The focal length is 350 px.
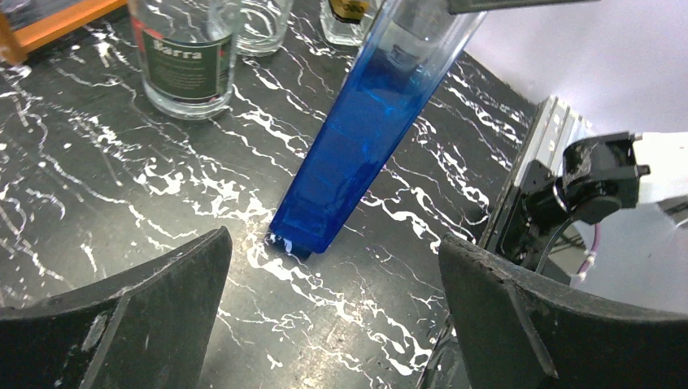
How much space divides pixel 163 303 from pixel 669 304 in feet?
2.355

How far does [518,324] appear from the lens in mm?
85

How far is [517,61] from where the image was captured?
2.150 feet

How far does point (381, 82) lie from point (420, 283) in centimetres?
23.8

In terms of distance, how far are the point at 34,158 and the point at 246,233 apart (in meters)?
0.203

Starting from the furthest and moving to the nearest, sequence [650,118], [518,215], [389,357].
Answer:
[650,118] > [518,215] > [389,357]

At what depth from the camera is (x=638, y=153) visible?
380 mm

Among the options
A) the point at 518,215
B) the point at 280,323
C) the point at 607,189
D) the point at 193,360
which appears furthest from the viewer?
the point at 518,215

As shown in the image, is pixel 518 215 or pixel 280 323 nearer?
pixel 280 323

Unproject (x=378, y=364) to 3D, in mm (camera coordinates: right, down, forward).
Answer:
(34, 167, 344)

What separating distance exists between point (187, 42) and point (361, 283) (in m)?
0.281

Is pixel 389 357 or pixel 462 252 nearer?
pixel 462 252

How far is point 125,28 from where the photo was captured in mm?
407

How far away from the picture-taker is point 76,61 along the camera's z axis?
1.207 ft

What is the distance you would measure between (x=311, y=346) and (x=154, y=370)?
26.0 centimetres

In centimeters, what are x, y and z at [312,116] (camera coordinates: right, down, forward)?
(-4.0, -10.0, 44.9)

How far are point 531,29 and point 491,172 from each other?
28.5 cm

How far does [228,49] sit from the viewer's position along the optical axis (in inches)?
12.75

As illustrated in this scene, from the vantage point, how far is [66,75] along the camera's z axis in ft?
1.173

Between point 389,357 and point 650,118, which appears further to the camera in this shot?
point 650,118

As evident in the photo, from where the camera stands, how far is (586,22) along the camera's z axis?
0.563m

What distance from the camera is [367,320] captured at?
14.16 inches

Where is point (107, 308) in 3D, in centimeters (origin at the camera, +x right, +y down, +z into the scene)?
(-4.9, 2.4, 7.2)
